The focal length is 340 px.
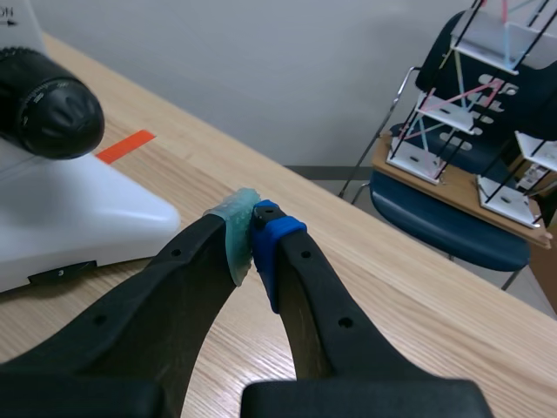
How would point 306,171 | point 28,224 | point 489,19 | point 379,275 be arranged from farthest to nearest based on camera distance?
point 306,171, point 489,19, point 379,275, point 28,224

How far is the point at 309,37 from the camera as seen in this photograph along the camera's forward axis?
101.1 cm

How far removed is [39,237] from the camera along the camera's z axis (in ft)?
0.740

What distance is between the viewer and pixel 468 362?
294mm

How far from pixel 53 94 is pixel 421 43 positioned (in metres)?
1.136

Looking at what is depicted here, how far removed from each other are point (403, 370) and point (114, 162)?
1.216ft

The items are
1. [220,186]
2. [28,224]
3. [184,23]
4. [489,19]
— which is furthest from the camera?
[184,23]

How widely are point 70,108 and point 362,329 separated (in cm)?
19.8

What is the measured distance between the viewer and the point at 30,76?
0.184 m

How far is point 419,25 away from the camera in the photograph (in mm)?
1023

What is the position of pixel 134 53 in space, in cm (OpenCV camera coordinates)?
(-39.6, -40.6, 89.1)

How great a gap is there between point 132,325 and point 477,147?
121.4 centimetres

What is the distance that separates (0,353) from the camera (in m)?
0.219

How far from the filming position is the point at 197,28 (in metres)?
0.896

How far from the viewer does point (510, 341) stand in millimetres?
320

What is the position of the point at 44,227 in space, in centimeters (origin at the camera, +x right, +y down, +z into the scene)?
(-16.3, 1.4, 22.9)

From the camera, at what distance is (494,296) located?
13.91 inches

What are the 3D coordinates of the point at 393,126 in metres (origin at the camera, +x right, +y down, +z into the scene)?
(0.359, -0.264, 1.114)

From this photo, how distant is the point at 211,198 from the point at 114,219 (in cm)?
11.6

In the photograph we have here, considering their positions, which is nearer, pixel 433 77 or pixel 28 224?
pixel 28 224

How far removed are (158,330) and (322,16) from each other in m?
1.070

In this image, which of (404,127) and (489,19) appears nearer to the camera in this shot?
(489,19)

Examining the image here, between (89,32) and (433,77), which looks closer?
(89,32)
